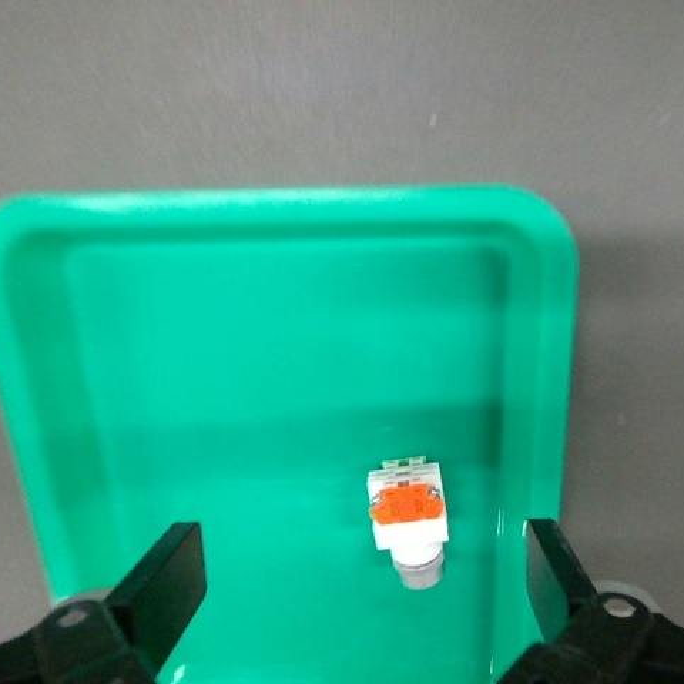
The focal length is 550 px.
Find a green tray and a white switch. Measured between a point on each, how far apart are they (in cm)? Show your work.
Green tray: pixel (22, 371), depth ~ 25.2 cm
White switch: pixel (409, 516), depth ~ 27.0 cm
Gap in the image plane ~ 19.2 cm
Depth gap = 27.0 - 25.2 = 1.8 cm
Straight-line distance = sqrt(gap in the image plane**2 + depth gap**2) = sqrt(19.2**2 + 1.8**2) = 19.3 cm
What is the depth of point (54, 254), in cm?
25.6
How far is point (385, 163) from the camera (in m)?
0.25
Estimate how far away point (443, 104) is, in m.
0.24
